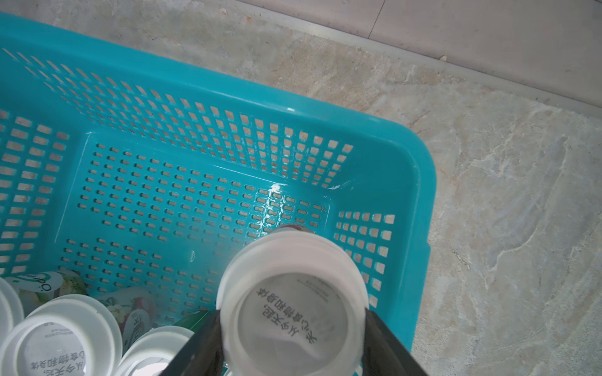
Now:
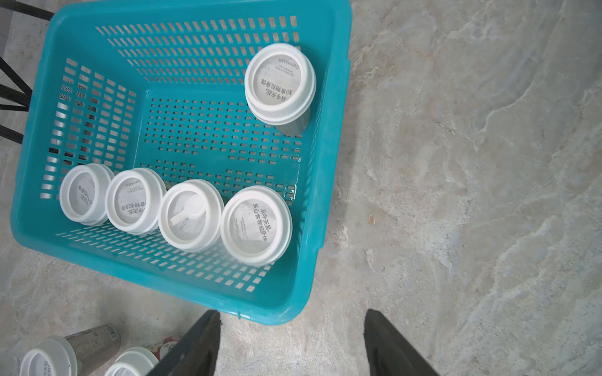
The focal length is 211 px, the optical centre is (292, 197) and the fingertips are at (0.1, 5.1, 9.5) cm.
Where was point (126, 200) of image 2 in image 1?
[41, 353]
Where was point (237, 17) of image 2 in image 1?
[269, 120]
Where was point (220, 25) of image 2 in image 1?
[239, 119]
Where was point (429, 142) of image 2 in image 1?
[446, 273]
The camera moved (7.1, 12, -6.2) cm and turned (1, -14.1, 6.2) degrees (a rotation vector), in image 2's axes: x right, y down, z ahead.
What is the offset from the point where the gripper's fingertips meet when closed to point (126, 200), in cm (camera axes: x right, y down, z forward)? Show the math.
Same point in image 1: (41, 353)
Lens distortion: small
Without the rotation = (41, 353) rotated by (-1, 14.1, -6.2) degrees = (151, 345)
Parallax in y = 345 − 200 = 145 px
Pixels from centre = 345 − 197 = 148 px
Depth = (focal length × move down − pixels from centre × move ahead) / parallax = (211 × 12 − 148 × (-6.2)) / 145 = (2532 − (-917.6)) / 145 = 3449.6 / 145 = 23.8 cm
Right of the camera = (x − centre x) × depth / focal length = (126 − 292) × 23.8 / 211 = -18.7 cm
Down from the camera = (y − centre y) × depth / focal length = (200 − 197) × 23.8 / 211 = 0.3 cm
Offset = (right, down, depth) − fingertips = (-18.7, 0.3, 23.8) − (0.1, 5.1, 9.5) = (-18.8, -4.8, 14.3) cm
Between the fingers? no
